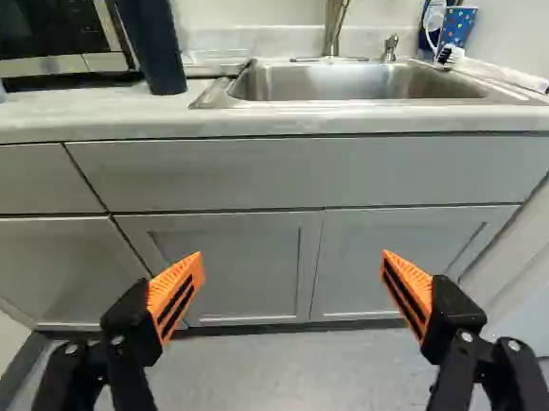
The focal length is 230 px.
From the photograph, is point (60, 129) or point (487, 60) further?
point (487, 60)

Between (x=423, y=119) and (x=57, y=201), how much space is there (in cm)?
70.6

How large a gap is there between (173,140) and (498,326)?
924 mm

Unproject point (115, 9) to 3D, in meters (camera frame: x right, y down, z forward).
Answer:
(-0.299, -0.368, 0.435)

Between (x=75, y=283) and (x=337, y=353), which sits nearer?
(x=75, y=283)

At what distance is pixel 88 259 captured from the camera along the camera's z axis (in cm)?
61.1

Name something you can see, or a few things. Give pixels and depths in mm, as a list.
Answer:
- sink (357, 83): 731 mm
- countertop (49, 112): 398 mm
- metal faucet (335, 14): 639 mm
- small blue cup (458, 25): 606 mm

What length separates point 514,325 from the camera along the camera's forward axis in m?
0.555

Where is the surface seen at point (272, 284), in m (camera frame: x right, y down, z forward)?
(-0.006, 0.236, 0.670)

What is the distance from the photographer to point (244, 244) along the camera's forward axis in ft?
1.812

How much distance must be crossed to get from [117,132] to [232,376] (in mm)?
840

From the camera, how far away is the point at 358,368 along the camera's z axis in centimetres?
78.4

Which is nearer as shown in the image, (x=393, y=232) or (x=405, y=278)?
(x=405, y=278)

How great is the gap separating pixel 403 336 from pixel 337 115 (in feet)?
3.019

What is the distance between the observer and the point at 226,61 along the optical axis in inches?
29.25

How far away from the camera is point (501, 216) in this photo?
48.5 cm

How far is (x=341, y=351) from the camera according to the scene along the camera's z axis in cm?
82.9

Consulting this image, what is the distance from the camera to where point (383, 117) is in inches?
13.86
